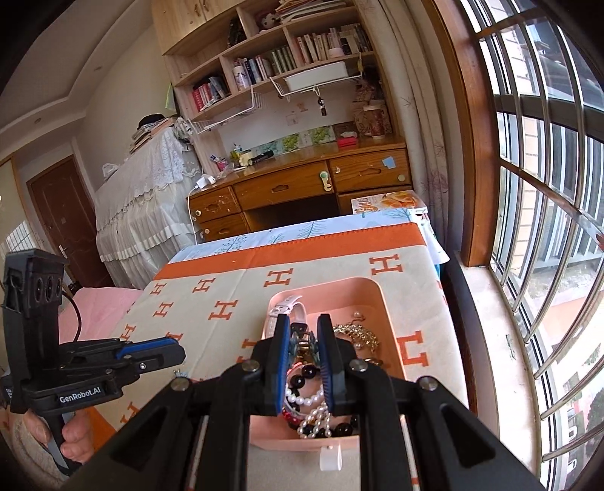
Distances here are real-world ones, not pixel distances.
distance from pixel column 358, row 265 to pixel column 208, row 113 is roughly 141 centimetres
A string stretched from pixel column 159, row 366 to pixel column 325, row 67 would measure 121 centimetres.
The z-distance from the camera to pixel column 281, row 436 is 17 centimetres.
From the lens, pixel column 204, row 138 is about 127 centimetres away.
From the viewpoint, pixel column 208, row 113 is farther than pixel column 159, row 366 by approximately 101 centimetres.
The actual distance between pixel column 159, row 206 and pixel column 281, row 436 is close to 141 centimetres.
